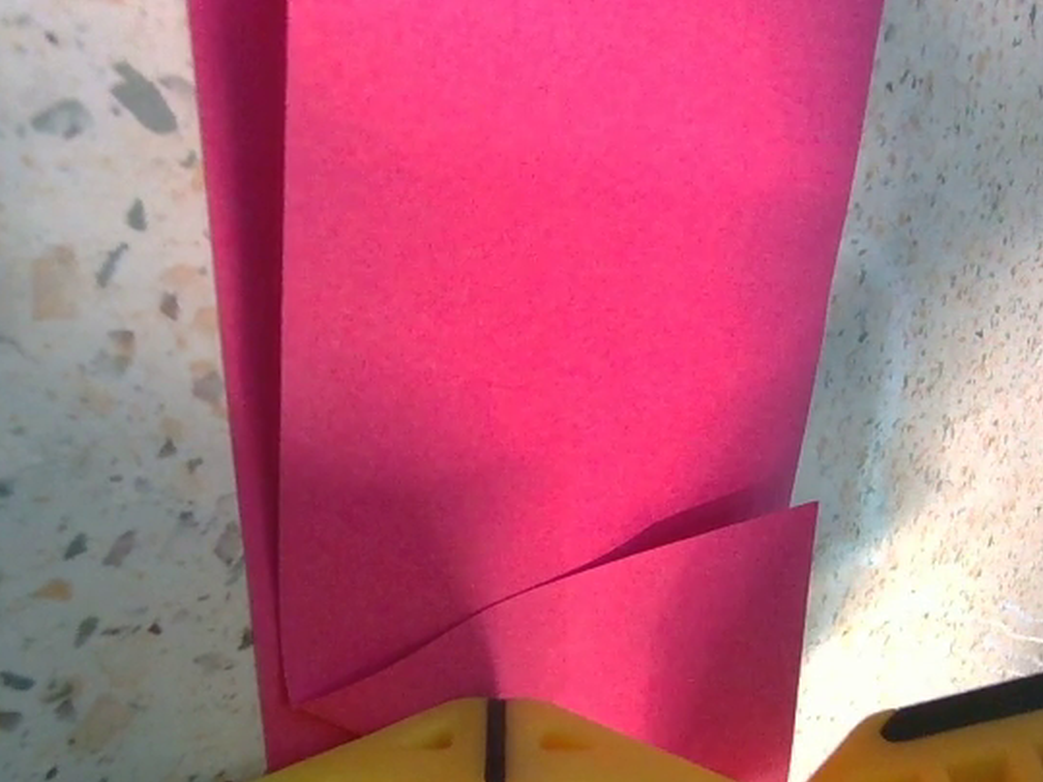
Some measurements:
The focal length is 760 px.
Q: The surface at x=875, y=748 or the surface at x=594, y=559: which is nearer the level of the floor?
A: surface at x=594, y=559
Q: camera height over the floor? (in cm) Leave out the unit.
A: 6.2
